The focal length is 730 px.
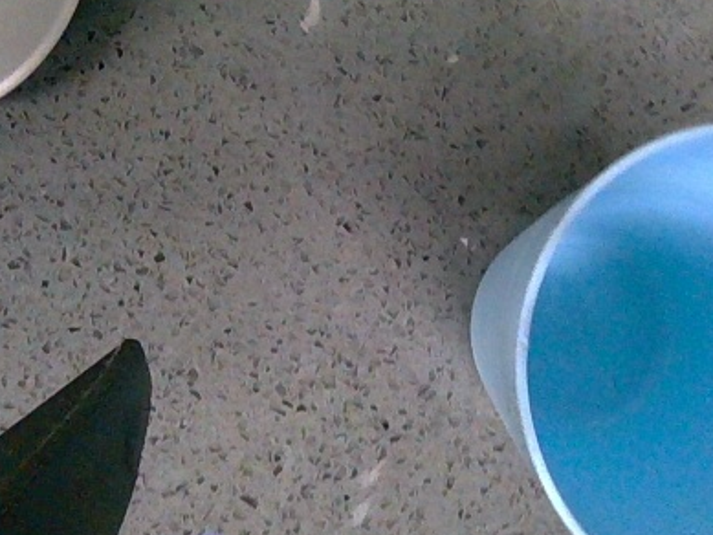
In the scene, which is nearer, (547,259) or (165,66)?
(547,259)

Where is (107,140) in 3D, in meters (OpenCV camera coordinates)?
(-0.064, -0.033, 0.188)

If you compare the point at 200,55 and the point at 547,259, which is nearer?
the point at 547,259

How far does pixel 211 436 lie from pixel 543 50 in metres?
0.135

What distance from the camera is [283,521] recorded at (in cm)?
18.6

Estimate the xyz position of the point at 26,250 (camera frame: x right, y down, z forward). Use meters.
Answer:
(-0.083, -0.005, 0.185)

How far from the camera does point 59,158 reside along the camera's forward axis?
0.187m

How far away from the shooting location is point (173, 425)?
18.6cm

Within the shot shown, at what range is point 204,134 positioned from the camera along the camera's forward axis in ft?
0.622

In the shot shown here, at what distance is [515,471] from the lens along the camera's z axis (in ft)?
0.626

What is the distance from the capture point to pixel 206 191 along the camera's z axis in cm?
18.9

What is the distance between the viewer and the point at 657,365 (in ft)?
0.608

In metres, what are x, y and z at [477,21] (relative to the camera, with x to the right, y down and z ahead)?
(0.033, -0.068, 0.196)

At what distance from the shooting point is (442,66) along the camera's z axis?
0.639 ft

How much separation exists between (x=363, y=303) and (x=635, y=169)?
87mm

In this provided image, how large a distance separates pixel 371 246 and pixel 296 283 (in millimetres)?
22

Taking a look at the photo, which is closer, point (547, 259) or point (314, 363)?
point (547, 259)

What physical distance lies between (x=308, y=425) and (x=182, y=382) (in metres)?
0.034

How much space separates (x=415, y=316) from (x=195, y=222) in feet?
0.202

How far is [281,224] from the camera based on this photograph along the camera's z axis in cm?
19.0

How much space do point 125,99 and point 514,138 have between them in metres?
0.103
